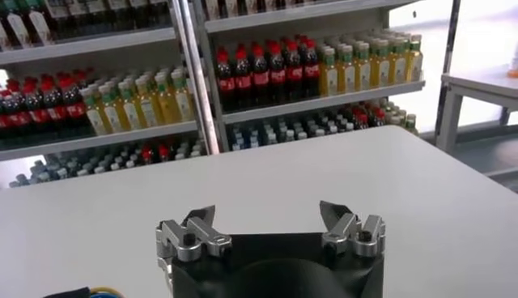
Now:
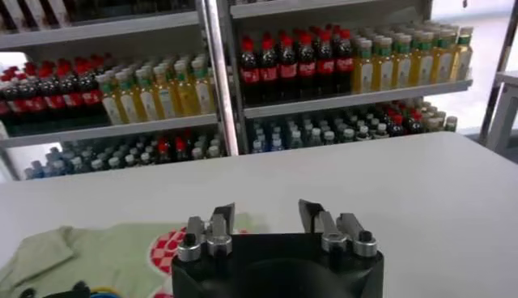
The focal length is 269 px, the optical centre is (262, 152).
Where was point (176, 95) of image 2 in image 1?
[158, 105]
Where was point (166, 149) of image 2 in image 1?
[150, 156]
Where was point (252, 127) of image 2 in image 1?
[231, 132]
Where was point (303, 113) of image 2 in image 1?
[277, 117]
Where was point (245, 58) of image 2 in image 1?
[221, 68]
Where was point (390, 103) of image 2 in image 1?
[357, 104]
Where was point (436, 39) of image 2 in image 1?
[391, 45]
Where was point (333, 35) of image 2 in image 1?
[301, 44]
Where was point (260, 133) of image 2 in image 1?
[239, 137]
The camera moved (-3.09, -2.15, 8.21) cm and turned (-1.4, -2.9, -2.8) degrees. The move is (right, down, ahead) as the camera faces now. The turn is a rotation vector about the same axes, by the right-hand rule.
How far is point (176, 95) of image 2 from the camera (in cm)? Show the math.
In image 1: (158, 105)
Lens distortion: small
With the camera's turn undone = (158, 105) rotated by (1.4, 2.9, 2.8) degrees = (175, 94)
Parallax in x = 175 − 176 = -1 px, too small to triangulate
Depth ≈ 103.3 cm
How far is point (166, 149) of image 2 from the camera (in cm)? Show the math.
In image 1: (150, 156)
Lens distortion: small
With the camera's turn undone = (150, 156) rotated by (1.4, 2.9, 2.8) degrees = (166, 144)
Parallax in y = 144 − 149 = -5 px, too small to triangulate
Depth ≈ 110.7 cm
